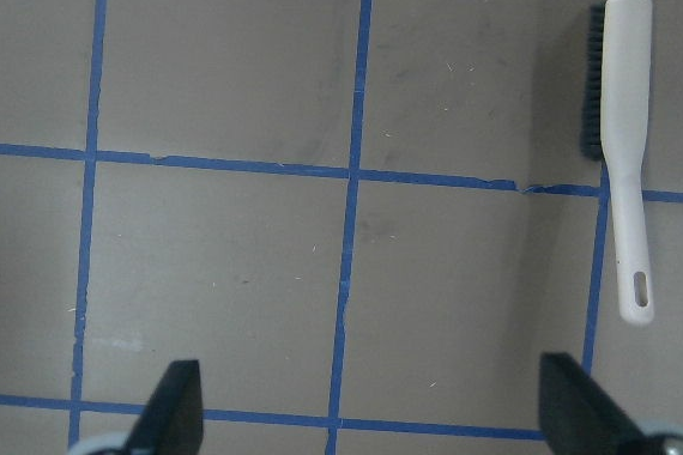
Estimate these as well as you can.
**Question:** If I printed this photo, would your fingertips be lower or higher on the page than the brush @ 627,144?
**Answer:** In the photo, the fingertips appear lower than the brush @ 627,144.

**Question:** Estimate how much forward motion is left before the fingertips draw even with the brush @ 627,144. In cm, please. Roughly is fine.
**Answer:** 31 cm from the fingertips.

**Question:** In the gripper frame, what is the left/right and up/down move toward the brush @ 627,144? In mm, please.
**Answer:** Move the gripper 238 mm to the right and 47 mm up.

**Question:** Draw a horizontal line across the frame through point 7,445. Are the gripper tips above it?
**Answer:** Yes.

